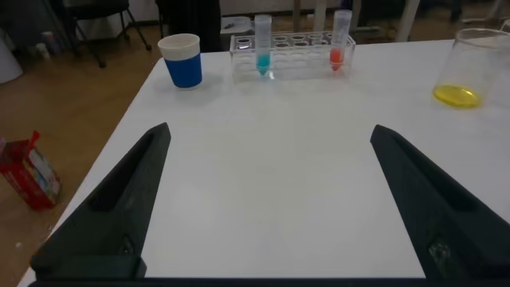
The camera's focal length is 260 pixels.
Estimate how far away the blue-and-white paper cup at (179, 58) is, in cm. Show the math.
True size ≈ 10.3 cm
Endpoints: (178, 34), (181, 88)
Apparent size = √((181 - 178)² + (88 - 34)²) = 54 px
Distance = focal length · true size / apparent size = 260 · 10.3 / 54 = 49.6 cm
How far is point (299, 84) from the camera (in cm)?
51.8
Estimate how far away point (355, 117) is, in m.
0.428
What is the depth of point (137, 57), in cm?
248.9
